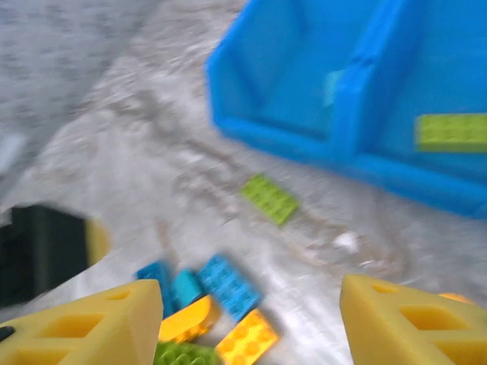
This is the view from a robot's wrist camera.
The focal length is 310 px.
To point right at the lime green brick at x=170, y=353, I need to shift 71 millimetres left and 200 millimetres down.
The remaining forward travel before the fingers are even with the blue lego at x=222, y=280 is 162 millimetres.
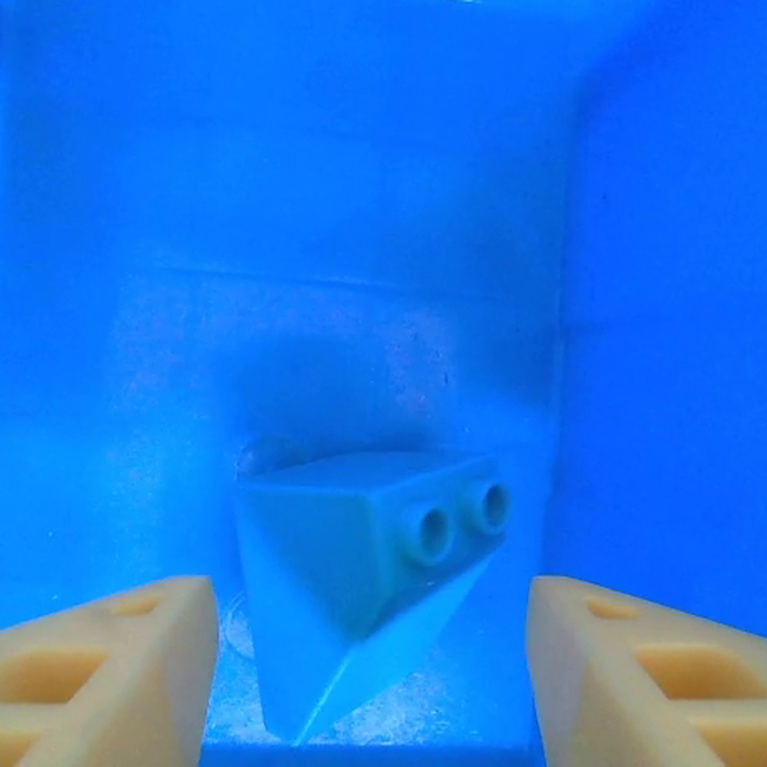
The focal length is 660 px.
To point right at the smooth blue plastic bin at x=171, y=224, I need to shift 43 millimetres left and 39 millimetres up.
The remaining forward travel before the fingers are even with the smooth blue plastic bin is 70 millimetres.
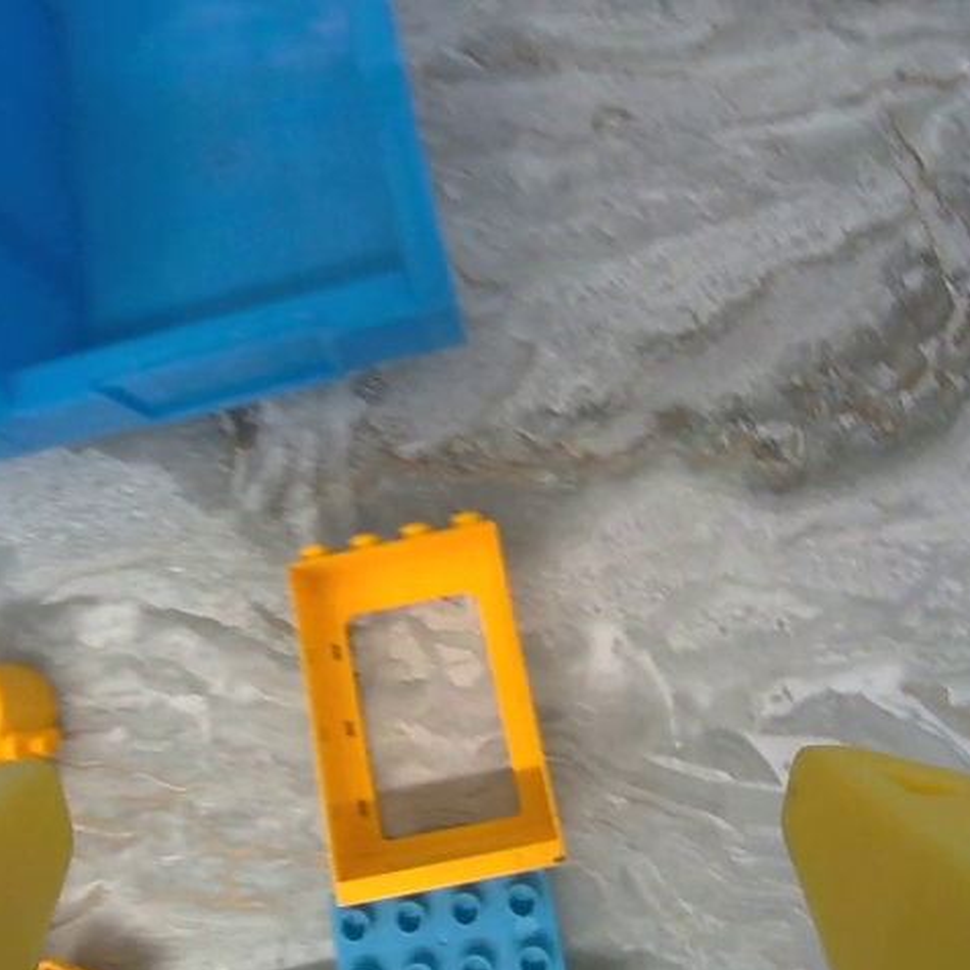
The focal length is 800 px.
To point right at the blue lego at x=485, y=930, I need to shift 18 millimetres right and 134 millimetres down.
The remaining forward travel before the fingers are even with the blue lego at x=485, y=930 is 79 millimetres.
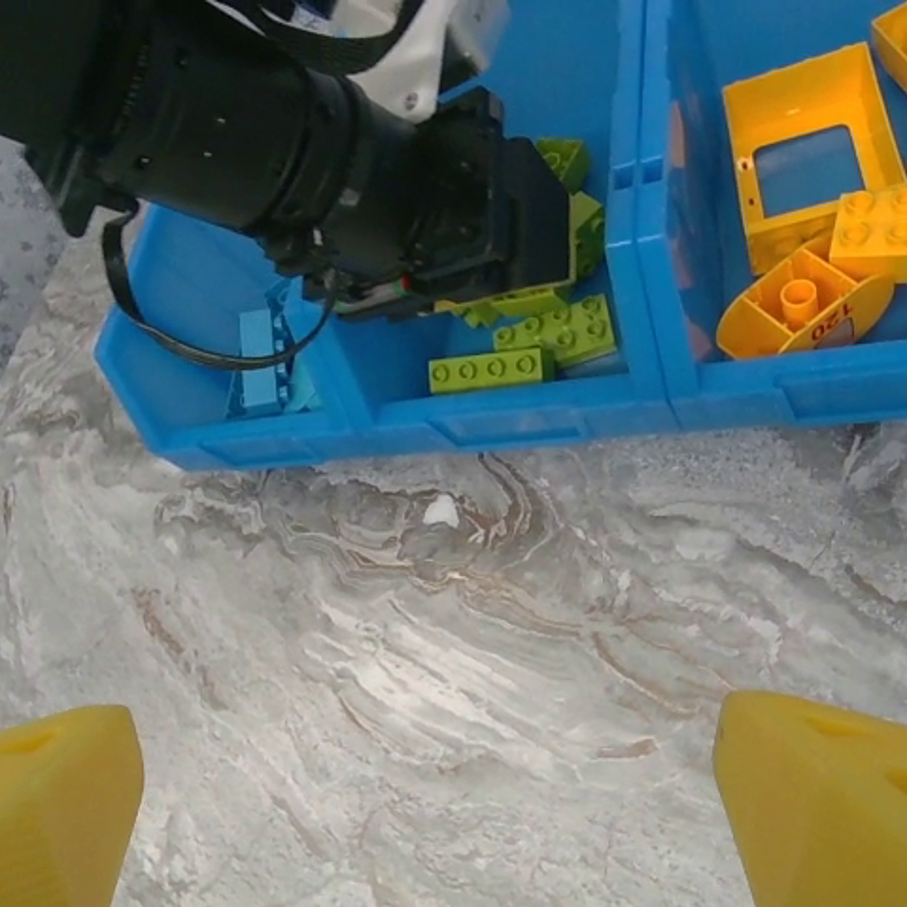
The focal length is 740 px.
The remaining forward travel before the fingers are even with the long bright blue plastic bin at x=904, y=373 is 173 millimetres.
